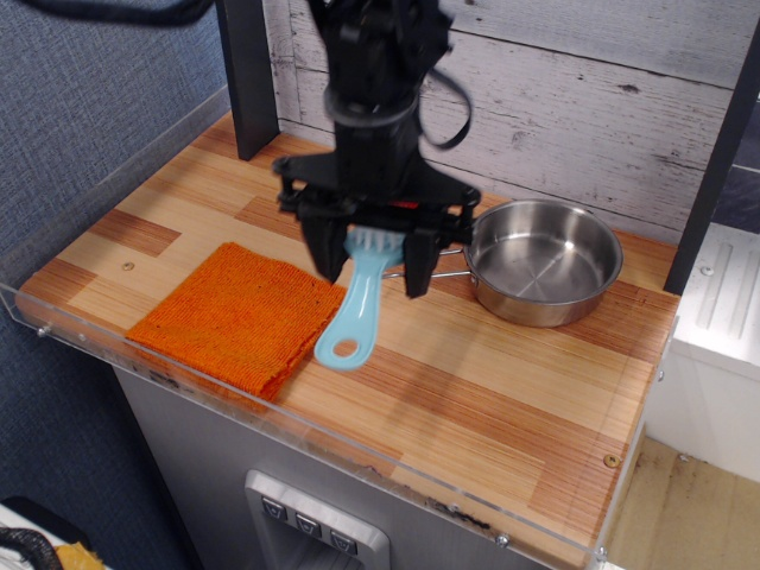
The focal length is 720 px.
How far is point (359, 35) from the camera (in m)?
0.28
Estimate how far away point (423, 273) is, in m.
0.36
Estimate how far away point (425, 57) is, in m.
0.29
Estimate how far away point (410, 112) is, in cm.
30.6
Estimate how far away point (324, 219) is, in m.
0.35
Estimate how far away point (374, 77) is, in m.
0.29
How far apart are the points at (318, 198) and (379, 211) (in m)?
0.03
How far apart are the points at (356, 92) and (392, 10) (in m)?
0.04
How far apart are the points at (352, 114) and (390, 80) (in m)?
0.02
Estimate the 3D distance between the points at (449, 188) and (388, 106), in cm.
5.5
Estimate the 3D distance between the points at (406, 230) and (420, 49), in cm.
9.1
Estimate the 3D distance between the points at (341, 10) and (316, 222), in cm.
10.4
